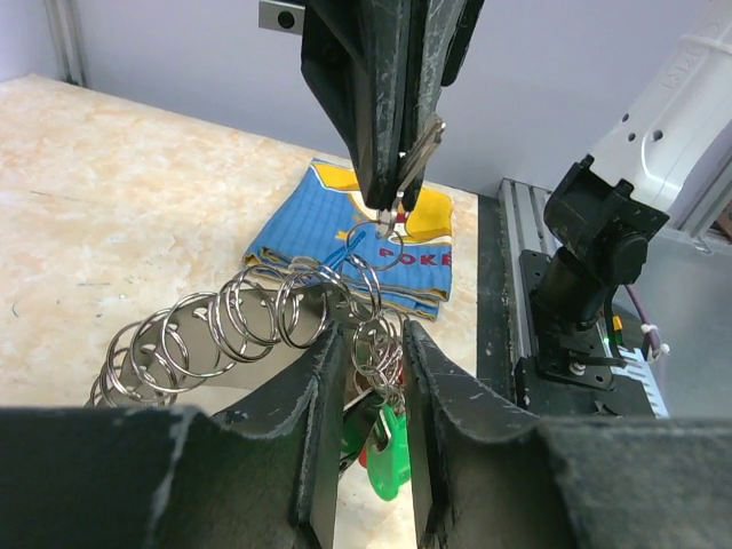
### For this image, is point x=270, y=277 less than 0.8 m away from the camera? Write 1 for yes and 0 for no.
1

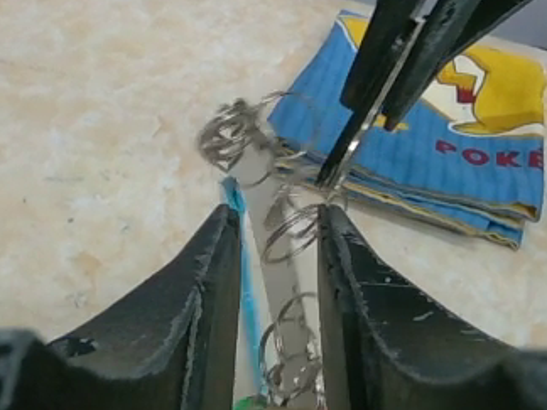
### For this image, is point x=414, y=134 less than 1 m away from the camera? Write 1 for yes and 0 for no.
1

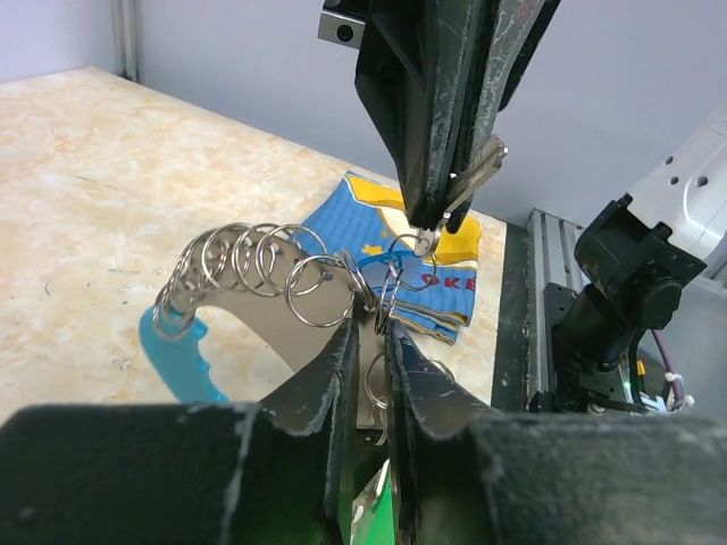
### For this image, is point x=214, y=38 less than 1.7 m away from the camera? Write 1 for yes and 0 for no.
1

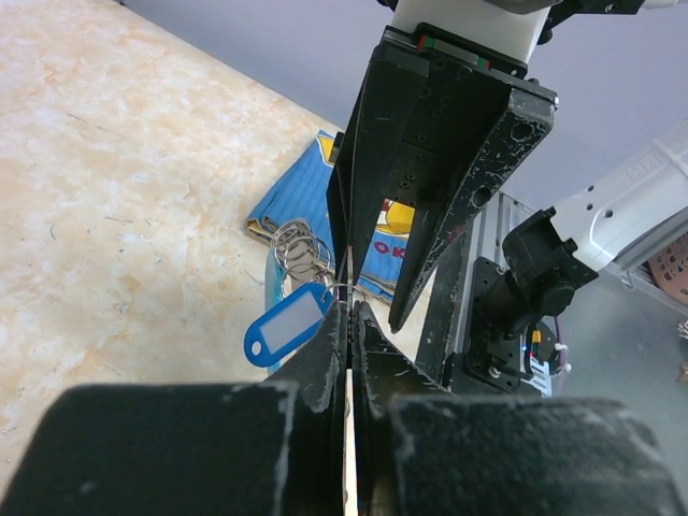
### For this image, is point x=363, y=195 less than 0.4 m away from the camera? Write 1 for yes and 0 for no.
1

